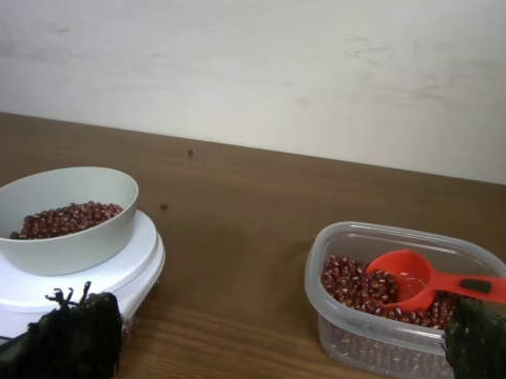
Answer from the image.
Q1. What's the distance from my viewpoint to the scale at (2, 303)? [cm] Format: JSON
A1. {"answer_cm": 26}

Q2. Along the approach axis only, how far from the fingertips to the bowl at (63, 254)? [cm] Format: JSON
A2. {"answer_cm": 14}

Q3. How far do I shift left or right to line up with the bowl at (63, 254)? [cm] Format: JSON Positive means right.
A3. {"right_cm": -17}

Q4. so is the scale at (2, 303) left of the tool tip or what
Format: JSON
A4. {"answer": true}

